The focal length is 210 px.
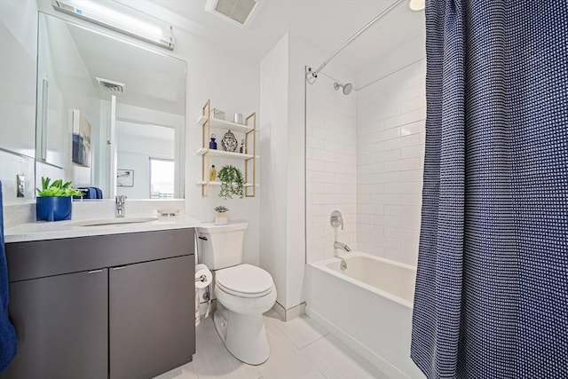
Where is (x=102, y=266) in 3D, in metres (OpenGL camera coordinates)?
(-0.90, -0.38, -1.02)

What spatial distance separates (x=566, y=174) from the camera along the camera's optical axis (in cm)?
59

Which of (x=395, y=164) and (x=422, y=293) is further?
(x=395, y=164)

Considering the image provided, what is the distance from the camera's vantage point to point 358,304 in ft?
4.80

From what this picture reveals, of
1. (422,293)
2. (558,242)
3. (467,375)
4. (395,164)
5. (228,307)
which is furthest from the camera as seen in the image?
(395,164)

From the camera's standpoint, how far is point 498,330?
2.14 ft

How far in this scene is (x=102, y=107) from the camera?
153 cm

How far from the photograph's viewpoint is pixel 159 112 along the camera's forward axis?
1.73 m

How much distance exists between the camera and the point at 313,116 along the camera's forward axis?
2.05m

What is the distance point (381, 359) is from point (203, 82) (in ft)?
8.40

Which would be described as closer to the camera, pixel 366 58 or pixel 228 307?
pixel 228 307

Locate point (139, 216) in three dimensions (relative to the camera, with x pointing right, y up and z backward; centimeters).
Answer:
(-109, -20, -156)

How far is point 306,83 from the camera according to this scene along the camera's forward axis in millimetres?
2008

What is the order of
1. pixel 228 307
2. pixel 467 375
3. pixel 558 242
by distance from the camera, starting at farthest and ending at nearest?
pixel 228 307 > pixel 467 375 > pixel 558 242

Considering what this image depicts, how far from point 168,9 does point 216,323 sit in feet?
8.39

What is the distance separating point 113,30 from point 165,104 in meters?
0.61

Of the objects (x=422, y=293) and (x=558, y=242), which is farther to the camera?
(x=422, y=293)

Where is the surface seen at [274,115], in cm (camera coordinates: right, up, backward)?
(-9, 73, -204)

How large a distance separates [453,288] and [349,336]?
1.09 metres

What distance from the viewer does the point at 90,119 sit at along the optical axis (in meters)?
1.50

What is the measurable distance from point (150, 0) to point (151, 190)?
1445mm

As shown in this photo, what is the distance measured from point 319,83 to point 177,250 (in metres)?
1.96

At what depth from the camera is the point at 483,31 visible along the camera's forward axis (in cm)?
71
